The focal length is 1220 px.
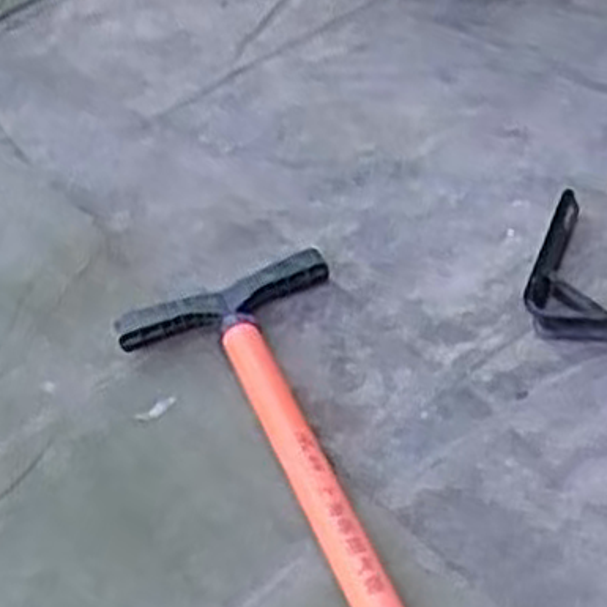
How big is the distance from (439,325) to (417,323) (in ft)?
0.068

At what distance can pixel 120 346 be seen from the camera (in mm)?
1124

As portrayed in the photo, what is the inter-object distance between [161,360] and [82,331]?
92mm

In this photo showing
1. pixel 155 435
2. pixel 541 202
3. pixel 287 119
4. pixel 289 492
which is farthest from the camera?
pixel 287 119

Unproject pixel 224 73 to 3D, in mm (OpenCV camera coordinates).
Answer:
(-89, -264, 1418)

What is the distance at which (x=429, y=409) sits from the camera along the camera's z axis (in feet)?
3.432

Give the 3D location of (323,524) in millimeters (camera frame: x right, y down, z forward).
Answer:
(16, 168, 927)

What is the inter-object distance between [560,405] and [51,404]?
1.482 feet

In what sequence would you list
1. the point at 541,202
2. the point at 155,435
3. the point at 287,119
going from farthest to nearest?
1. the point at 287,119
2. the point at 541,202
3. the point at 155,435

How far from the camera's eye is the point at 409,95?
133.5cm

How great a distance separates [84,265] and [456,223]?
37.1 centimetres

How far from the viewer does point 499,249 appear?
1145 mm

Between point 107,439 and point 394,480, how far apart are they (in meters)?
0.258

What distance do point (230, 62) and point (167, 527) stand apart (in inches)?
24.86

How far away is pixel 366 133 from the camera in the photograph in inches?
51.50

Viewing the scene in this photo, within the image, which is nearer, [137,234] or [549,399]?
[549,399]

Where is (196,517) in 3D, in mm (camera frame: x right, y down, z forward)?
(-87, 175, 1004)

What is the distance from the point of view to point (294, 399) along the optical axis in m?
1.065

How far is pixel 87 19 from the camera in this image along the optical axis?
1.516m

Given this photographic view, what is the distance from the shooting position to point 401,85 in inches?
52.94

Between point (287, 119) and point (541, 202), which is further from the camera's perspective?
point (287, 119)

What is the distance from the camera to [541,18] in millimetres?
1380

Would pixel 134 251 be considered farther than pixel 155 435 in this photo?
Yes
